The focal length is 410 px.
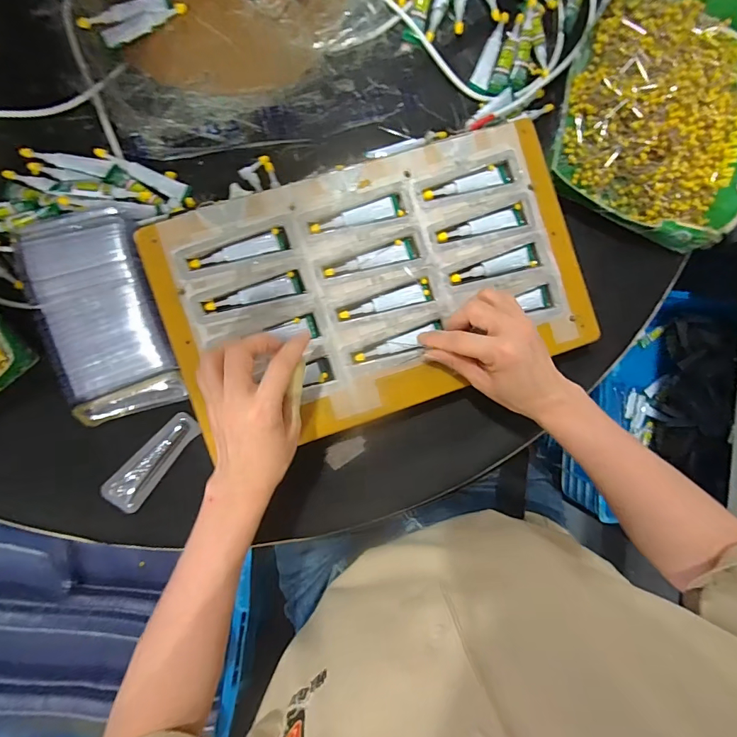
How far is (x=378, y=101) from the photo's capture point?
1.363ft

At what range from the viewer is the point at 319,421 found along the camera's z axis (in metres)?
0.371

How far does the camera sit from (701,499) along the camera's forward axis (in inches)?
12.82

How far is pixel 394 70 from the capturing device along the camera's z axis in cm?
41.6

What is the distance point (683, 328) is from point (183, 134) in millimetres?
846

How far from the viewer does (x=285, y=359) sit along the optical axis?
0.306 m

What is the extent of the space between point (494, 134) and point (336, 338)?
24.5cm

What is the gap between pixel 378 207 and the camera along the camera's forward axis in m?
0.379

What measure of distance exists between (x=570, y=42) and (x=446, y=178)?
22.1 cm

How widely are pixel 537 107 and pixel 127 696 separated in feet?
2.059

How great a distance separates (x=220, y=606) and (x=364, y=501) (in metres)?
0.165

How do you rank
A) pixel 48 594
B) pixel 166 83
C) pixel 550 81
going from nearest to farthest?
pixel 166 83
pixel 550 81
pixel 48 594

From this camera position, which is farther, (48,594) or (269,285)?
(48,594)

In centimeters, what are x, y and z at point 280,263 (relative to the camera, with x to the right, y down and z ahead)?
(-7.9, -9.5, 36.9)

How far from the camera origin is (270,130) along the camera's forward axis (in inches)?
15.79

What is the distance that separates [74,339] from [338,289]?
0.781 ft

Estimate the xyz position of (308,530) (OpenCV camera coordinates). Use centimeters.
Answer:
(-6.2, 16.6, 42.5)

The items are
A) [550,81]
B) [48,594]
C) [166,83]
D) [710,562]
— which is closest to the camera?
[710,562]

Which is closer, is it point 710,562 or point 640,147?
point 710,562

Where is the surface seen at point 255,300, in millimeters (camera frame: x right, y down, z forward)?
(-101, -61, 367)

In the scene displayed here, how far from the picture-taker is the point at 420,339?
37.4cm

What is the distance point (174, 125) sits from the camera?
1.279 feet
